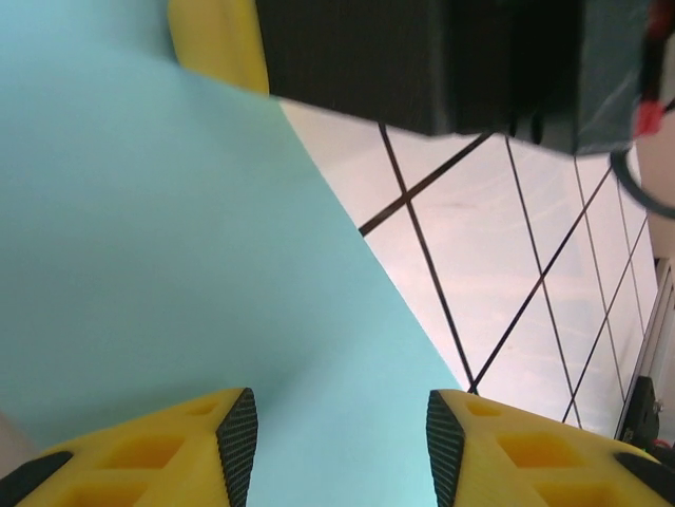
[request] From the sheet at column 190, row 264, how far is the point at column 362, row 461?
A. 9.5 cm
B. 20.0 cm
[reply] A
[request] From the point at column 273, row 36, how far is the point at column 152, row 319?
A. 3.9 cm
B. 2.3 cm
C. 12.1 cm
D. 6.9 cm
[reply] D
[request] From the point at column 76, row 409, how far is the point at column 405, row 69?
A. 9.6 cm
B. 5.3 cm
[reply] A
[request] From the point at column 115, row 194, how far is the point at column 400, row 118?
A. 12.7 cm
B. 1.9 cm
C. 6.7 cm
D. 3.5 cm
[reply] C
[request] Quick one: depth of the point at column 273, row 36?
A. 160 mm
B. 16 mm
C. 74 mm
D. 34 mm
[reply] C
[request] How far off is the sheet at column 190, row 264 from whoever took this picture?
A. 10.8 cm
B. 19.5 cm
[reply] A
